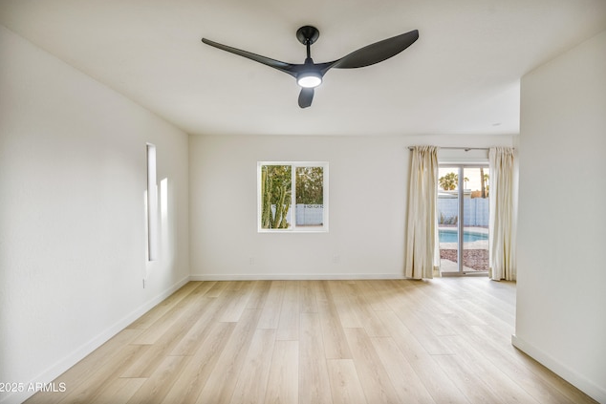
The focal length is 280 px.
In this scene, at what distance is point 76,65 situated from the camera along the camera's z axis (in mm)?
2157

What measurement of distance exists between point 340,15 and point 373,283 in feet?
12.4

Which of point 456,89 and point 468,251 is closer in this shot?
point 456,89

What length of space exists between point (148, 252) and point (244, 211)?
1.50 m

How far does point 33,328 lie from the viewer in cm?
185

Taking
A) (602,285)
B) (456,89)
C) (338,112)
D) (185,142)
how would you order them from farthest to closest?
(185,142)
(338,112)
(456,89)
(602,285)

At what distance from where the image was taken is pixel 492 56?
204 centimetres

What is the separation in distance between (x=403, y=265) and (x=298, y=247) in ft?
5.80

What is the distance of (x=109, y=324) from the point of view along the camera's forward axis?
261 cm

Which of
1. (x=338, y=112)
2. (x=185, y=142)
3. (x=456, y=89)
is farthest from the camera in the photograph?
(x=185, y=142)

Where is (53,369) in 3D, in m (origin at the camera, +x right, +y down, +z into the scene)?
(-1.81, 1.21, 2.00)

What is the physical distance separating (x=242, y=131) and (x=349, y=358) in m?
3.34

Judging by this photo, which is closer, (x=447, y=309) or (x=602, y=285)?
(x=602, y=285)

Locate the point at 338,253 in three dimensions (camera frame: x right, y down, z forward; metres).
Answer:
(0.59, 0.85, 4.57)

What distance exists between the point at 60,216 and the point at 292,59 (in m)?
2.10

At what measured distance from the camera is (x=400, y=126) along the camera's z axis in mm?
3982

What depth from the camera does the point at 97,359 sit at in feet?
7.45

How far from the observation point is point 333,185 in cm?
456

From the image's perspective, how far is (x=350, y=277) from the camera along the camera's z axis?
4.55 metres

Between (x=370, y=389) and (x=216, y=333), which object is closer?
(x=370, y=389)

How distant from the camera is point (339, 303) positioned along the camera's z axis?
3523mm

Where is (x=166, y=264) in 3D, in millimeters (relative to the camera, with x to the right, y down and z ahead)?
(-1866, 852, 3786)

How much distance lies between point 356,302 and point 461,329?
119 cm
